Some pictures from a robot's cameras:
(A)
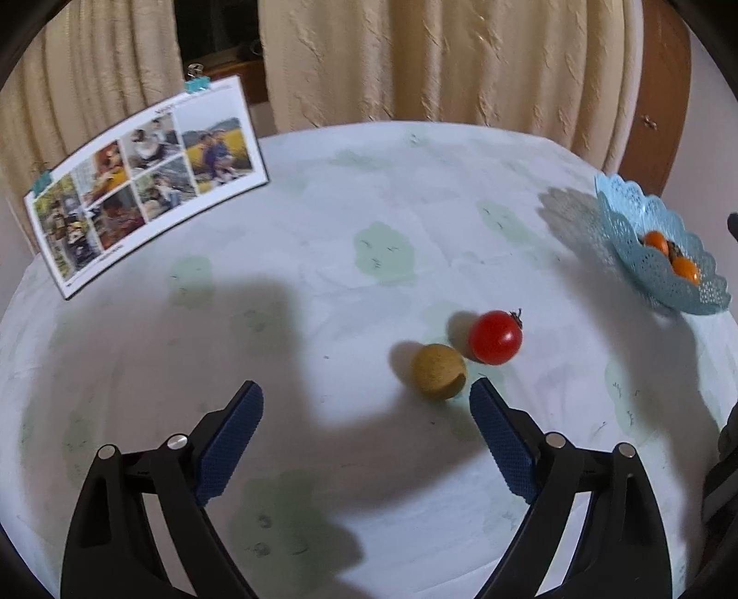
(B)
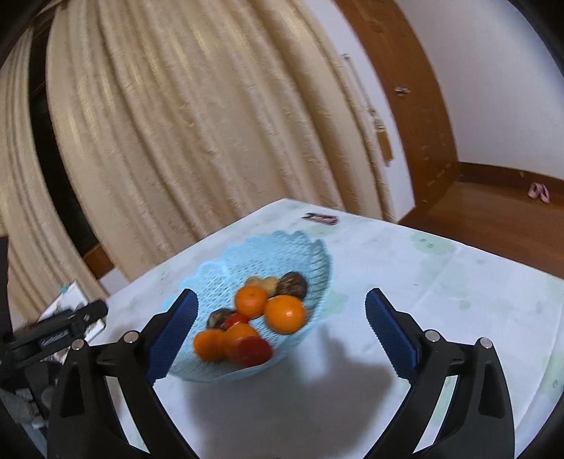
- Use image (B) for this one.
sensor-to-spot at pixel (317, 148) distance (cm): 80.4
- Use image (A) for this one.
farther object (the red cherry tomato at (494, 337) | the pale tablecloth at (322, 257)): pale tablecloth
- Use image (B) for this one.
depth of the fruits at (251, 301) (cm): 22.3
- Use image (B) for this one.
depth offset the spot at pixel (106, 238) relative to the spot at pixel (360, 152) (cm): -26.5
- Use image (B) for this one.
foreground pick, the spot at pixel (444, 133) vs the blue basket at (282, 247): blue basket at (282, 247)
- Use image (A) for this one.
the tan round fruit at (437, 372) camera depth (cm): 12.1
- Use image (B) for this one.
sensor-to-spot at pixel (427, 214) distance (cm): 143.9
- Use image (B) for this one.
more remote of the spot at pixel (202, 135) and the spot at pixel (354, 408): spot at pixel (202, 135)
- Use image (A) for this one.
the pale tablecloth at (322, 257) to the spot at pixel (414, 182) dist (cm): 14.5
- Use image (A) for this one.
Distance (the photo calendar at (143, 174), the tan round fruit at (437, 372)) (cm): 32.3
